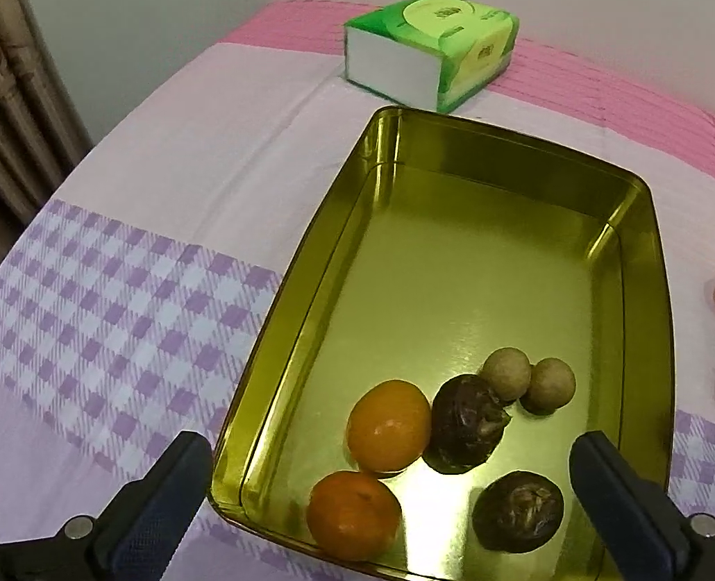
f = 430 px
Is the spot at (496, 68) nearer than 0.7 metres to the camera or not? Yes.
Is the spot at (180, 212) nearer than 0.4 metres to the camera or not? Yes.
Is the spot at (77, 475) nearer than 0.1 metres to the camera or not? No.
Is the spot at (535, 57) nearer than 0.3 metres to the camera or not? No.
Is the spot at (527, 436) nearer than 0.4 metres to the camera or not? Yes.
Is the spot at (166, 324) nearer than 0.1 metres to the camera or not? No.
